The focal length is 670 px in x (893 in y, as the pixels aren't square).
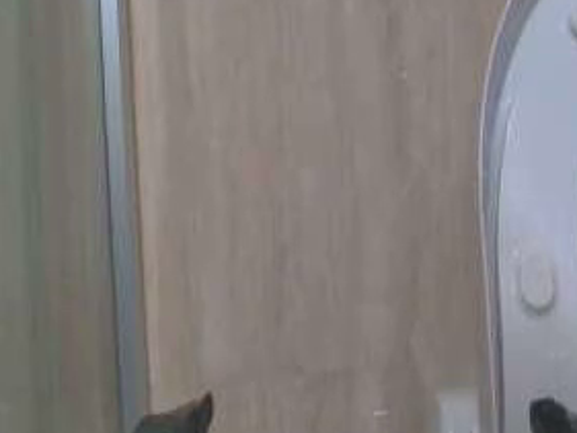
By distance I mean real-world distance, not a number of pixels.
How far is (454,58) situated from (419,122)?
0.082 m

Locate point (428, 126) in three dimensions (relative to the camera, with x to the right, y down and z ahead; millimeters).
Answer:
(187, -92, 883)

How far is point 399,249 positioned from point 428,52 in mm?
204

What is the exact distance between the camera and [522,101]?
0.609 m

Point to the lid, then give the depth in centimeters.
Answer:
[547,140], 59.5 centimeters

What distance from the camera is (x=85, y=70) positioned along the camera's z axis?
816mm

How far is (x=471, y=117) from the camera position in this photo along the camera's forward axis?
0.882 metres

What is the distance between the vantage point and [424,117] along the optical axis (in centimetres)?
88.3

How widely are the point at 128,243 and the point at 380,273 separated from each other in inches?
12.69

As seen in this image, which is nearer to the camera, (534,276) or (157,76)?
(534,276)

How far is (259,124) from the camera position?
2.922 ft

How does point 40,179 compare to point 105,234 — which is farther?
point 105,234

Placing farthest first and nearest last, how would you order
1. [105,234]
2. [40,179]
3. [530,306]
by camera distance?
[105,234] → [40,179] → [530,306]

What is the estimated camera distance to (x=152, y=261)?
88.8 centimetres

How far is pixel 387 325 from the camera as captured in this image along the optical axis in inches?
34.41

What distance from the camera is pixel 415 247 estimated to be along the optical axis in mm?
878

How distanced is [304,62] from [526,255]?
16.40 inches

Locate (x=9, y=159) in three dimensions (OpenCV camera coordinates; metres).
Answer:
(-0.248, -0.039, 0.612)
